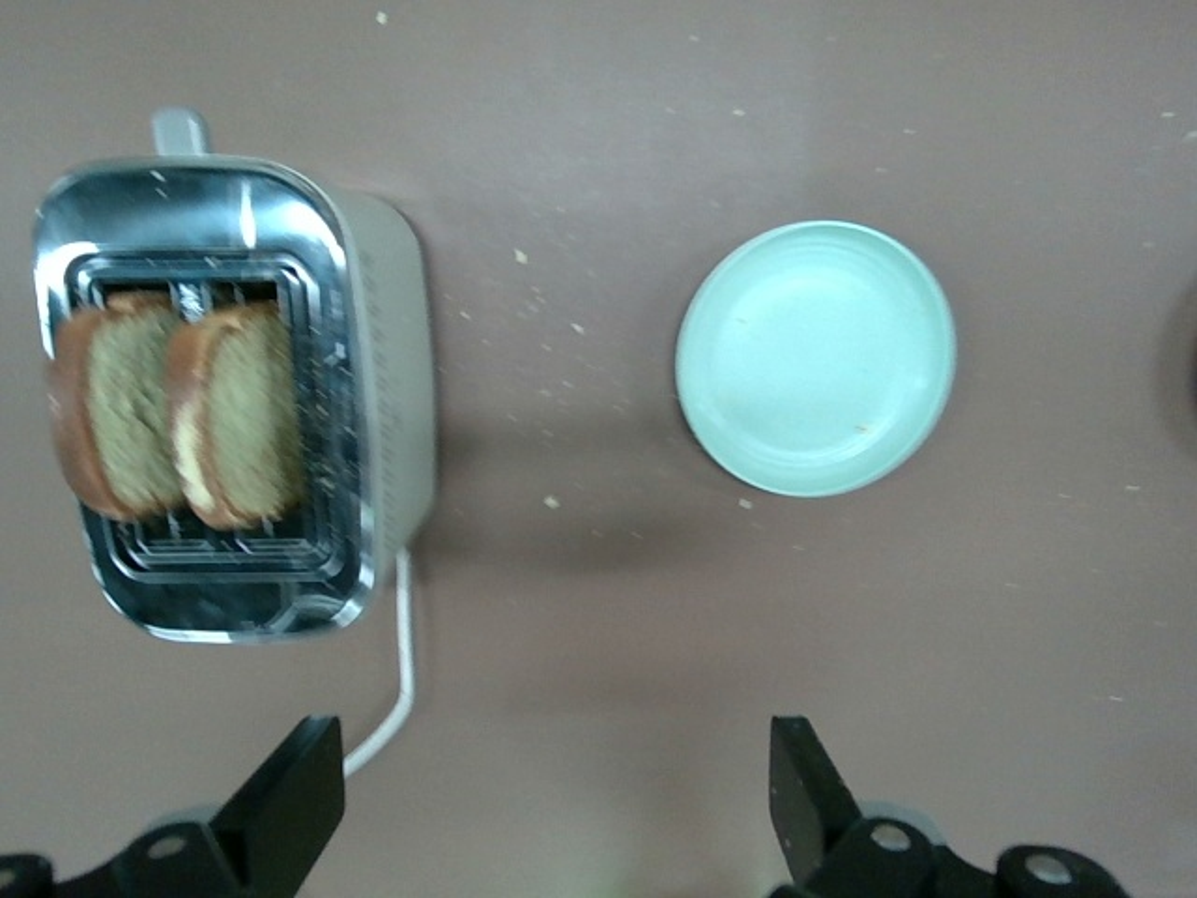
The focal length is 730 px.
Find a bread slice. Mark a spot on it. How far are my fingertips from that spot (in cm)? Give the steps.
Where the fingertips would meet: at (558, 730), depth ~ 16.4 cm
Bread slice: at (105, 373), depth ~ 32.4 cm
Ahead = object depth - fingertip depth = 32.4 - 16.4 = 16.0 cm
Right of the fingertips ~ -21.4 cm
Down from the fingertips ~ -10.0 cm
Total distance = sqrt(ahead**2 + right**2 + down**2) = sqrt(16.0**2 + (-21.4)**2 + (-10.0)**2) = 28.5 cm
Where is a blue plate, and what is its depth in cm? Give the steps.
Pixel: (816, 345)
Edge pixels: (715, 459), (916, 258)
Size in pixels = sqrt((916 - 715)**2 + (459 - 258)**2) = 284 px
Real size ~ 20.0 cm
Distance from the camera = focal length * real size / size in pixels = 730 * 20.0 / 284 = 51.4 cm
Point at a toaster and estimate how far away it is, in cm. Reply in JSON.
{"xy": [193, 223], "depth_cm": 33.7}
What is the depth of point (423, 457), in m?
0.50
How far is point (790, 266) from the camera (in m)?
0.52
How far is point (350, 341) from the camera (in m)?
0.36
